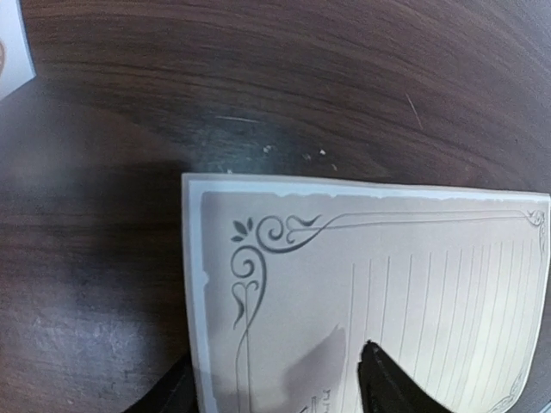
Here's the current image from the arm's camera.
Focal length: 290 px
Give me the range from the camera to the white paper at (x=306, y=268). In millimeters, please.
95
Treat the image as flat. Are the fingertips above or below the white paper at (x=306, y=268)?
below
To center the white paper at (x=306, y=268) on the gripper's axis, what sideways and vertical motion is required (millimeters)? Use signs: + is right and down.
(7, -29)
